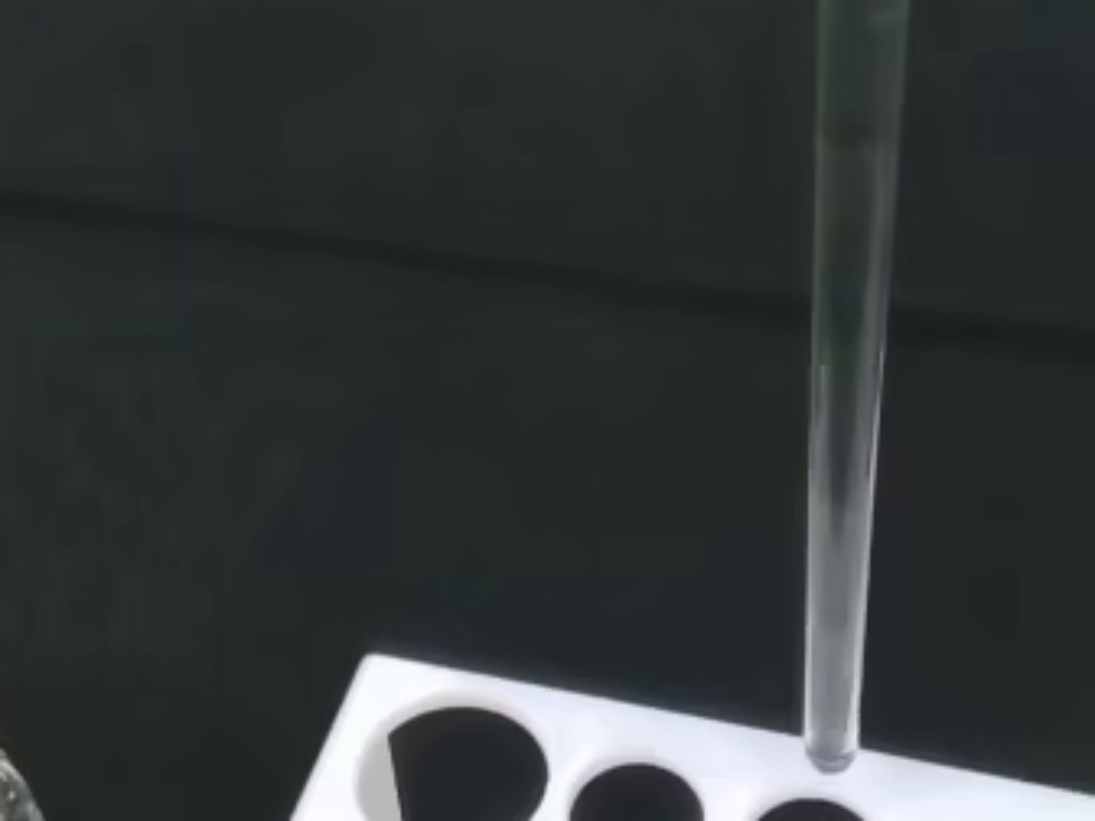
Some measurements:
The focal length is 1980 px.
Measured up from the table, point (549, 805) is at 8.7 centimeters.
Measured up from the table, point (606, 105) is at 0.0 centimeters.
